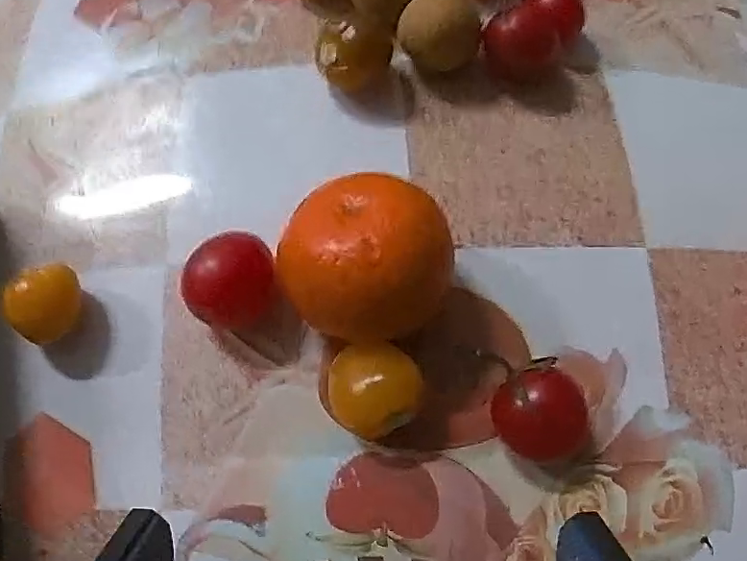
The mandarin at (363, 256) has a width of 0.037 meters.
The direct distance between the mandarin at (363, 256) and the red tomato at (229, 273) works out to 0.033 meters.
